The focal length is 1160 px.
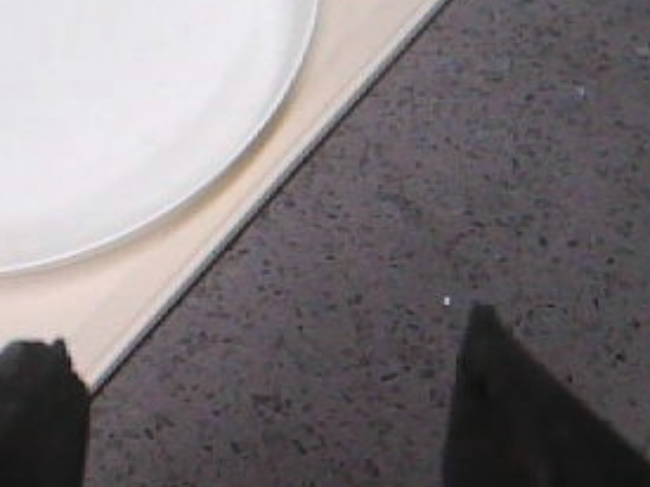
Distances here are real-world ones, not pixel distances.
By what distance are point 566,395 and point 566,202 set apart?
0.696ft

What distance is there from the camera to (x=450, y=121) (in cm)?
32.5

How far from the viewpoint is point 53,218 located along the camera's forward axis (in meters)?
0.311

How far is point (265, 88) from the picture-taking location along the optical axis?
0.321 metres

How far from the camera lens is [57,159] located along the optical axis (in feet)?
1.050

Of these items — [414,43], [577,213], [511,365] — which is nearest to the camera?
[511,365]

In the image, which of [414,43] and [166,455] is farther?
[414,43]

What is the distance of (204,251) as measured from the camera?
0.303 metres

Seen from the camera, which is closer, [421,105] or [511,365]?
[511,365]

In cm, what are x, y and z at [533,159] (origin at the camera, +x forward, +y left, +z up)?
(31.8, -5.7, 2.3)

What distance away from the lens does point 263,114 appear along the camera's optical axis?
1.027 feet

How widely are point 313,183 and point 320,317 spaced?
3.9cm

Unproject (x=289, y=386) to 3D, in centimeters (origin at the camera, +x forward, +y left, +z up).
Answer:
(29.4, 0.9, -3.6)

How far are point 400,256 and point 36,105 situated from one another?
0.113m

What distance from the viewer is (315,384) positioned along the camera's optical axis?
29.4cm

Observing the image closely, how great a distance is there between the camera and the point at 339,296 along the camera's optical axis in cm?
30.4

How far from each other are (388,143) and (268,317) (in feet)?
0.200

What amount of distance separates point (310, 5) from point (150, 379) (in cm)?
11.3

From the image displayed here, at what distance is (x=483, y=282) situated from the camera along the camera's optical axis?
0.996ft

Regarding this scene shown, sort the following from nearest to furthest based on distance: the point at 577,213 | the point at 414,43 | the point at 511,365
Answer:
the point at 511,365 → the point at 577,213 → the point at 414,43

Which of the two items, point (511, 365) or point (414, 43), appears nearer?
point (511, 365)

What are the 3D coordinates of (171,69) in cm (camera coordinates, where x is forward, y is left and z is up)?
(33.1, 4.4, 5.0)

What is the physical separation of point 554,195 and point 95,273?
124mm
